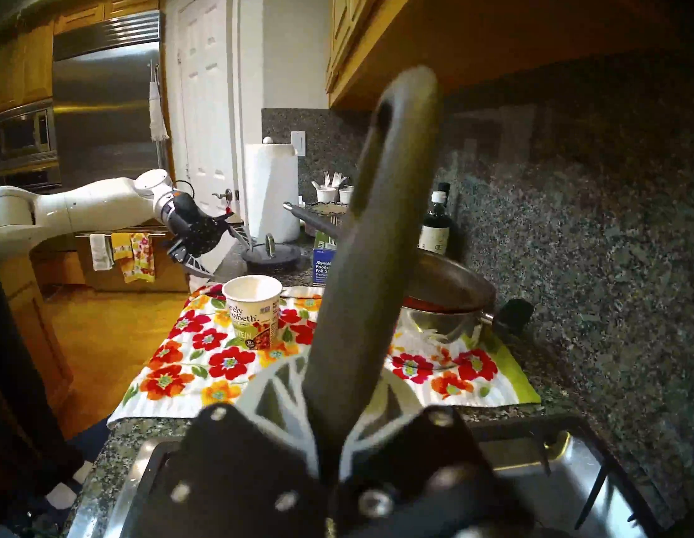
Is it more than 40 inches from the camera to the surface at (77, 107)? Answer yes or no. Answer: Yes
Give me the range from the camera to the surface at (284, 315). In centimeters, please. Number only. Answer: 54.6
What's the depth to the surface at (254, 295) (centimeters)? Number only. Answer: 48.0
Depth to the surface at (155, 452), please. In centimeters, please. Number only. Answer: 25.6
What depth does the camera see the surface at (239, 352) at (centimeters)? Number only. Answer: 45.0
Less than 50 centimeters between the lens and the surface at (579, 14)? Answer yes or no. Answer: Yes
